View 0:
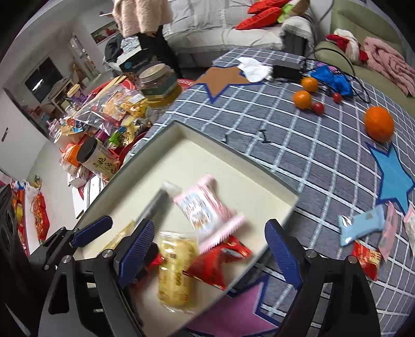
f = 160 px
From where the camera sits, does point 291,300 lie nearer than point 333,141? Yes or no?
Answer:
yes
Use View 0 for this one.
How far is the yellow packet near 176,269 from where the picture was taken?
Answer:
roughly 144 mm
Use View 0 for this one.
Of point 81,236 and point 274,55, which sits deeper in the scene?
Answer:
point 274,55
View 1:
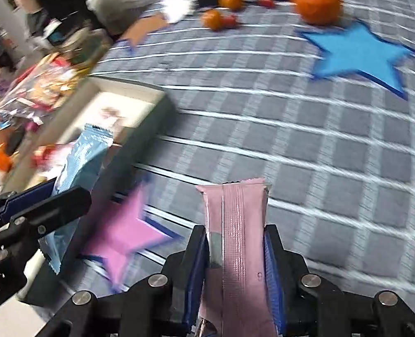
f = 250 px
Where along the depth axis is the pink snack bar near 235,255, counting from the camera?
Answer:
roughly 106 mm
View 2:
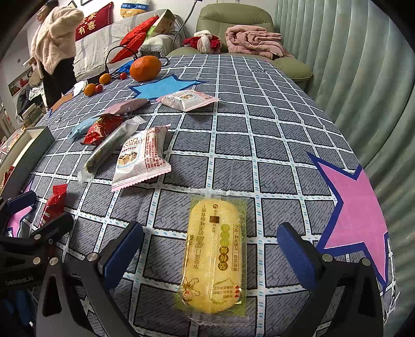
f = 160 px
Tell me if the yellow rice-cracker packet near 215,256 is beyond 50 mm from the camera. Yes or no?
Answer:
yes
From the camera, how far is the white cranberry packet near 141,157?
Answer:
roughly 124 mm
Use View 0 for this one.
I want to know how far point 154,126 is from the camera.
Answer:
roughly 286 mm
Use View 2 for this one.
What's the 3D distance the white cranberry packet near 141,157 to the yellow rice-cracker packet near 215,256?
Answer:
roughly 94 mm
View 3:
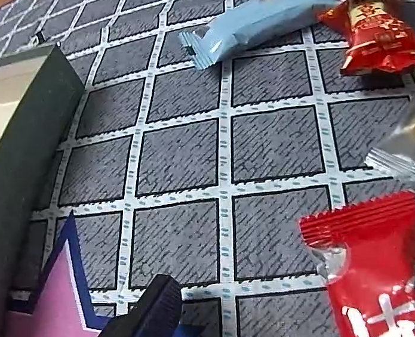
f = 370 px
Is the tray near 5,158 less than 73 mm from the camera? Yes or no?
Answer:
no
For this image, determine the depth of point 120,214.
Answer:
roughly 150 mm
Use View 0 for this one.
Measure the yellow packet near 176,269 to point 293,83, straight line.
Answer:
roughly 391 mm
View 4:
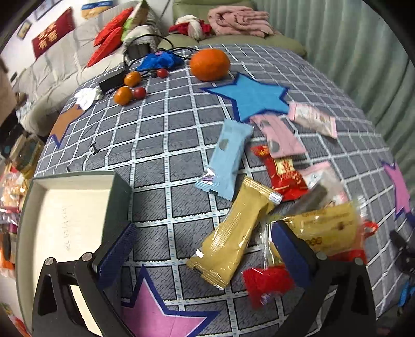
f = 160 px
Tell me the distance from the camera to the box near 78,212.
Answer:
roughly 146 mm
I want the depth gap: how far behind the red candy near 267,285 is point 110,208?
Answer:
roughly 29 mm
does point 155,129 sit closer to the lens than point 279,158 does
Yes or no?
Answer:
no
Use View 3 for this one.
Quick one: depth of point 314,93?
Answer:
roughly 153 mm
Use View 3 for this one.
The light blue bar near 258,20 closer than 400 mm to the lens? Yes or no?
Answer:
yes
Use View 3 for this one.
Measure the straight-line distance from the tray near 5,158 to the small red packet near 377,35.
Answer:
roughly 167 mm
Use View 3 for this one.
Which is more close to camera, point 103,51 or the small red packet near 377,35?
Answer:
the small red packet near 377,35
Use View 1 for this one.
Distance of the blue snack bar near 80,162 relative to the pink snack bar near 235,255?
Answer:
roughly 117 mm
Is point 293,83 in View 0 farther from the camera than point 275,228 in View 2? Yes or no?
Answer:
yes
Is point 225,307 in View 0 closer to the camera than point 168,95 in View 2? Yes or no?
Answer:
yes
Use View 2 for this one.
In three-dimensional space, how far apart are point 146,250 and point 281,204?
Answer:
roughly 111 mm
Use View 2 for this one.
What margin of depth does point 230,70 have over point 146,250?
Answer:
roughly 234 mm
